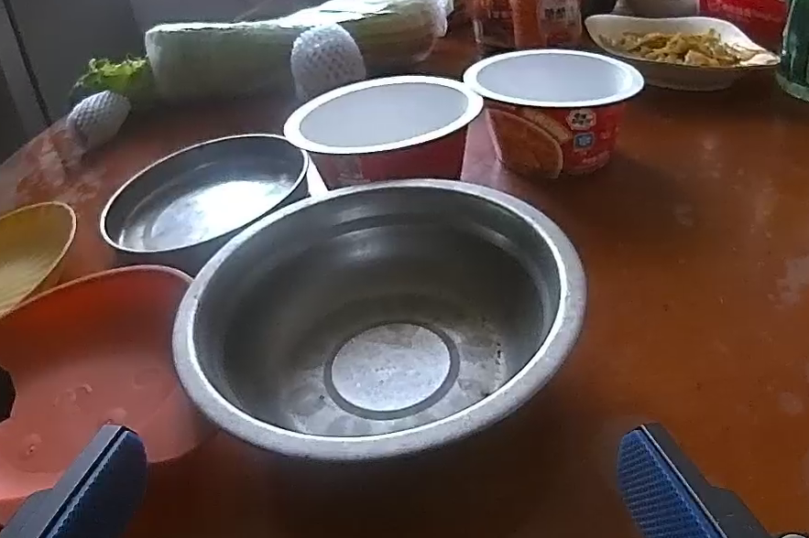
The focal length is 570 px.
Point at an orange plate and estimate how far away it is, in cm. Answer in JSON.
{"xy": [83, 351], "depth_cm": 24.9}
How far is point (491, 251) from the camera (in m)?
0.230
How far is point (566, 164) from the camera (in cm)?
30.9
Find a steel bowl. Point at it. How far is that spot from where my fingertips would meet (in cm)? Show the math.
Where the fingertips would meet: at (390, 420), depth ~ 12.9 cm
Steel bowl: at (374, 323), depth ~ 24.1 cm
Forward = object depth - fingertip depth = 24.1 - 12.9 = 11.2 cm
Right of the fingertips ~ -0.6 cm
Down from the fingertips ~ -1.1 cm
Distance = sqrt(forward**2 + right**2 + down**2) = sqrt(11.2**2 + (-0.6)**2 + (-1.1)**2) = 11.3 cm
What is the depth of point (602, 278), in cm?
24.6
